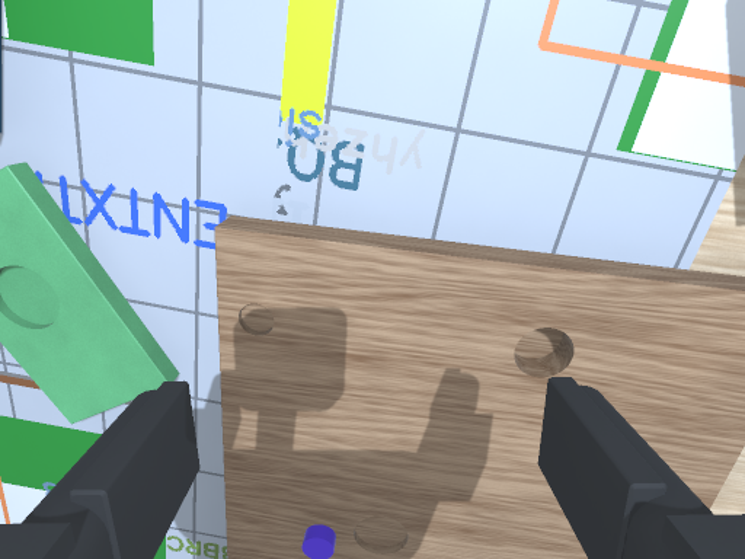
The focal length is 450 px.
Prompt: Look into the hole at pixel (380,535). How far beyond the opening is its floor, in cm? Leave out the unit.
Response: 0.4

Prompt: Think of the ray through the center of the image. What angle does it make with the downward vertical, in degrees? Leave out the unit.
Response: 23

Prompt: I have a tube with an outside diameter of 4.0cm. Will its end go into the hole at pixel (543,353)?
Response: Nope.

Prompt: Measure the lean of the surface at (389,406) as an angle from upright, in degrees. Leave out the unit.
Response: 90

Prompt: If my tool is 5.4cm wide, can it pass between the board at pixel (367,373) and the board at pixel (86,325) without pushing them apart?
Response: Nope.

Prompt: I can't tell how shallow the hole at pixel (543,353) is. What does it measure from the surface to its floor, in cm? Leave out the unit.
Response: 1.4

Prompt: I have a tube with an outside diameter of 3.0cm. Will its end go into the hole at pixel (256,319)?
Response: Nope.

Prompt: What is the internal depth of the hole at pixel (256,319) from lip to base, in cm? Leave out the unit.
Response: 0.4

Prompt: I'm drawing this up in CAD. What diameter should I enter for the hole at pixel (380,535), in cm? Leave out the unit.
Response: 2.6

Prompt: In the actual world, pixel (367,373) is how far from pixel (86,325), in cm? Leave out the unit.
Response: 12.2

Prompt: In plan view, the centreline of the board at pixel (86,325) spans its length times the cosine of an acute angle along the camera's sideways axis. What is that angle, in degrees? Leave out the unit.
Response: 65

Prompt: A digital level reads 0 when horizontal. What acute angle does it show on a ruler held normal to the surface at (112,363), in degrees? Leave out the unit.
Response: 90

